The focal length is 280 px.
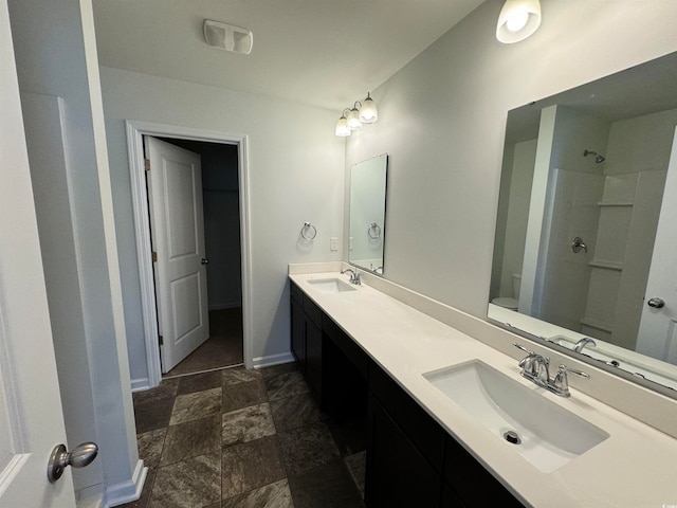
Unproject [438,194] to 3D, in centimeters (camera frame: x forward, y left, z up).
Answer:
(159, -56, 34)

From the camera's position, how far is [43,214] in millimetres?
1086

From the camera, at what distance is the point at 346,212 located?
2674 millimetres

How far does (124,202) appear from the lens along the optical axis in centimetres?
206

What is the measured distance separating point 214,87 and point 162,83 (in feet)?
1.13

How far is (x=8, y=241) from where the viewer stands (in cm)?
45

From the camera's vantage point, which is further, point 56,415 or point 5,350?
point 56,415

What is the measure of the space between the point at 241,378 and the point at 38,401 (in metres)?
2.09

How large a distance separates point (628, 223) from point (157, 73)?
8.87 ft

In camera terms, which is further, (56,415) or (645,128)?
(645,128)

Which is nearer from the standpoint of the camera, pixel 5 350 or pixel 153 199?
pixel 5 350

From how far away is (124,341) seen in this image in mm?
1381

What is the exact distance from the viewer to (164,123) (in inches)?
81.5

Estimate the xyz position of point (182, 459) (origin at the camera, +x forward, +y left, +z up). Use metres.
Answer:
(1.61, 0.89, -1.18)

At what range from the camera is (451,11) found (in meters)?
1.32

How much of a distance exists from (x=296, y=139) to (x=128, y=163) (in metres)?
1.27

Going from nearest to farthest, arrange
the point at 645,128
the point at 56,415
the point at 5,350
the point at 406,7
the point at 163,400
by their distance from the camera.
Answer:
the point at 5,350
the point at 56,415
the point at 645,128
the point at 406,7
the point at 163,400

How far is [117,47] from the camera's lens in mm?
1672

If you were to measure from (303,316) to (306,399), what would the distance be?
0.61 meters

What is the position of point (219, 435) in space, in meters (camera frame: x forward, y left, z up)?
(1.79, 0.76, -1.15)

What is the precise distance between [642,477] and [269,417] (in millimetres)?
1861

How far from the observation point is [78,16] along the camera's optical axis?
104 cm

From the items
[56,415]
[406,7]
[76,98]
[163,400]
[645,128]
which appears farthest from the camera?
[163,400]
